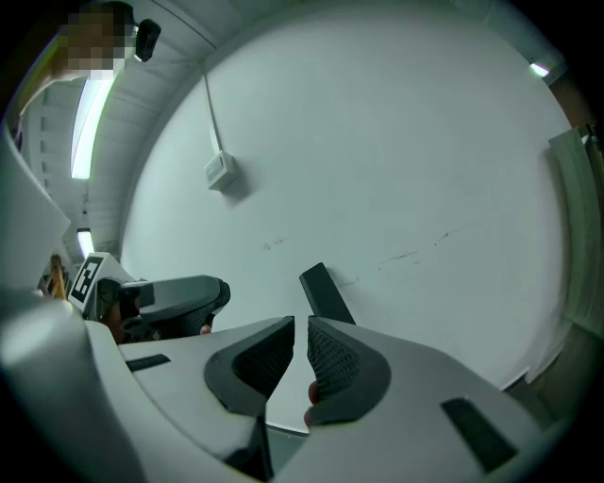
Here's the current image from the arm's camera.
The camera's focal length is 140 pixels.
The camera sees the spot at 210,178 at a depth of 0.360 m.
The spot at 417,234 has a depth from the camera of 0.249 m.
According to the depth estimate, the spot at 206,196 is 0.430 m from the camera.
